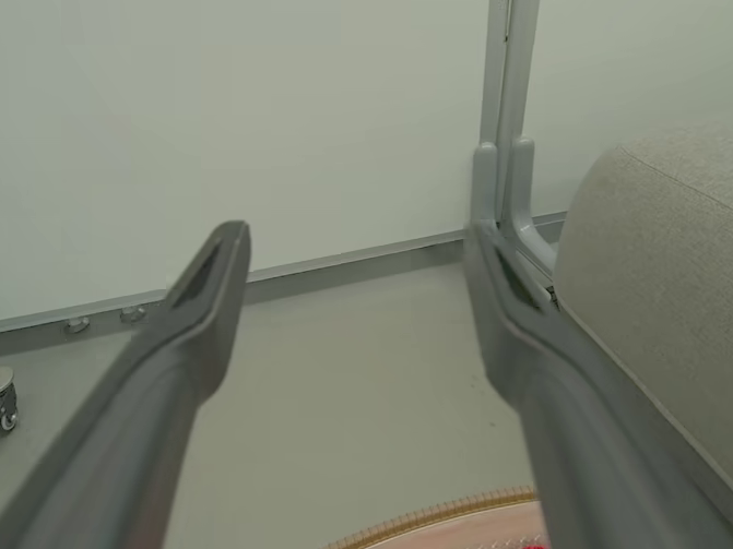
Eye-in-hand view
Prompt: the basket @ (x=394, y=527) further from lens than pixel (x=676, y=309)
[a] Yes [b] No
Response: [b]

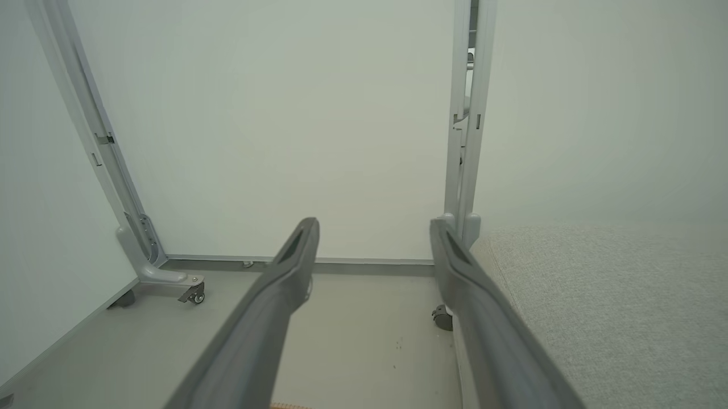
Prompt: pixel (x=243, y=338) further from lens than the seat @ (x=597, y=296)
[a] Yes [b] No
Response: [b]

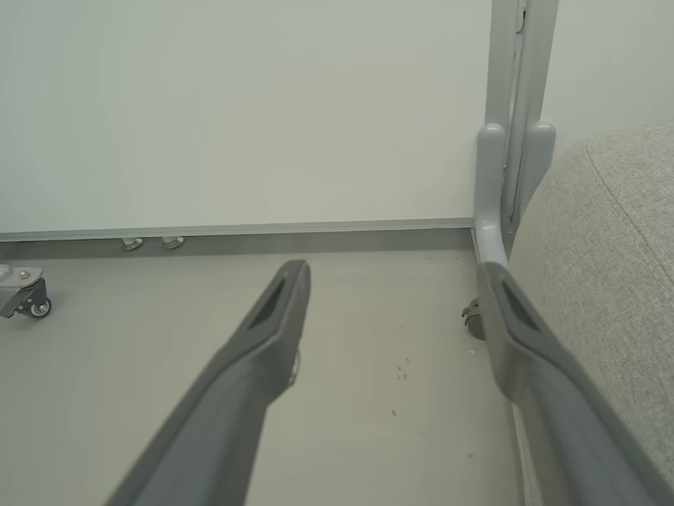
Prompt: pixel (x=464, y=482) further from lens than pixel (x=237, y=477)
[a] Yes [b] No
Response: [a]

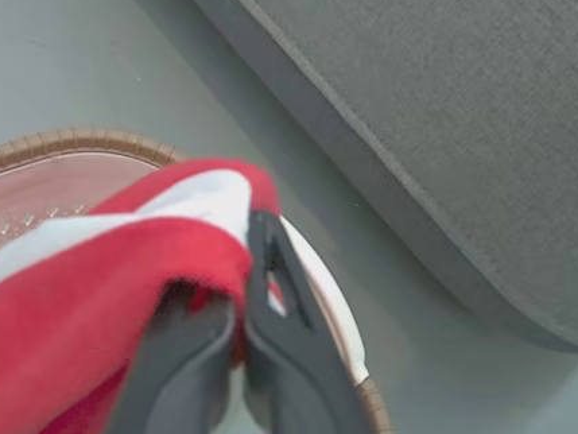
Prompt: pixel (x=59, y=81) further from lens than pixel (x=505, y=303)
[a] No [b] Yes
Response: [b]

